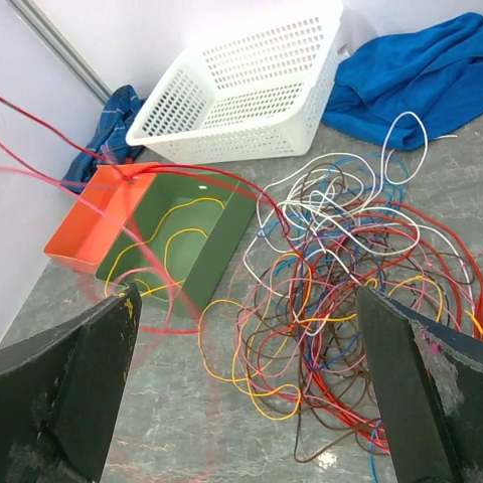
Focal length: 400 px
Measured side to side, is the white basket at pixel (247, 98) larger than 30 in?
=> no
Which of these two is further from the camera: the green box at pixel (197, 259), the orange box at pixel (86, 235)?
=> The orange box, by depth.
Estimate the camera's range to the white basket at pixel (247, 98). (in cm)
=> Estimated at 75.2 cm.
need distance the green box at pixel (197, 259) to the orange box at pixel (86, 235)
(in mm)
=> ~364 mm
